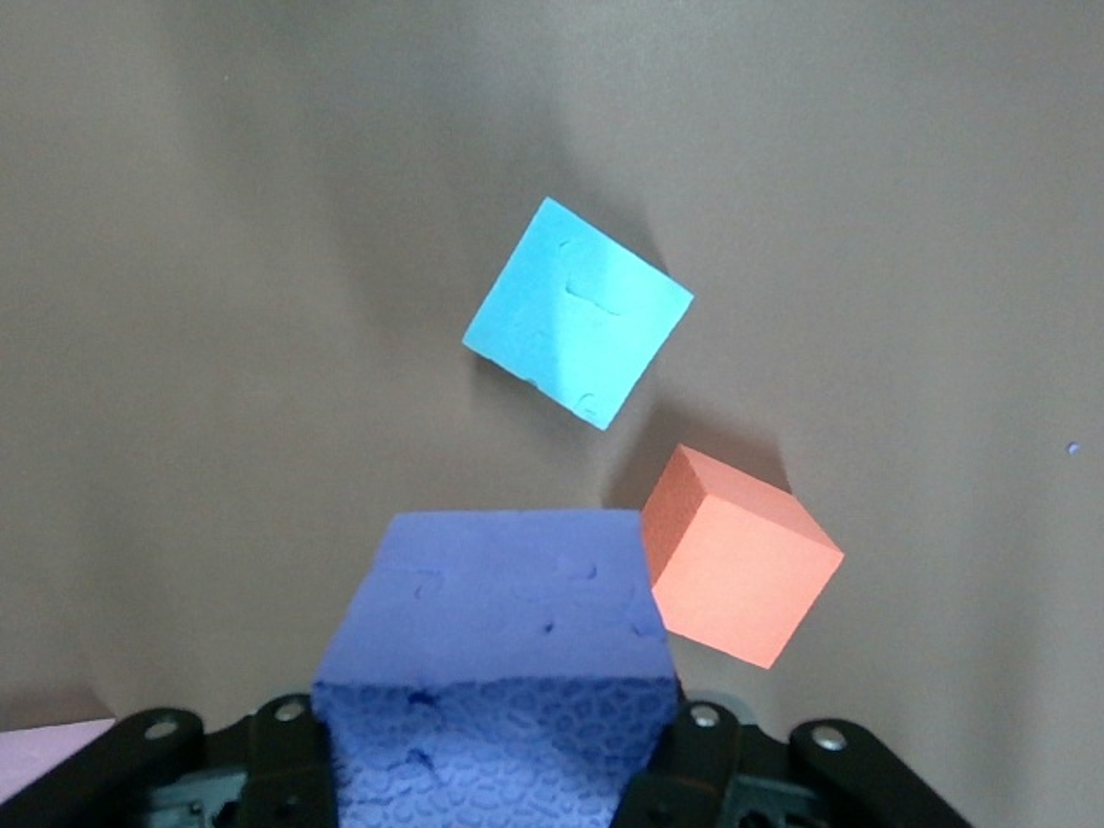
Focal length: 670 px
How wide does the blue block at (577,314) measure? Tell me briefly. For the blue block at (577,314), the width is 60 mm.
distance from camera to the orange-red block at (742,561)? Tell me briefly. The orange-red block at (742,561) appears at a camera distance of 259 mm.
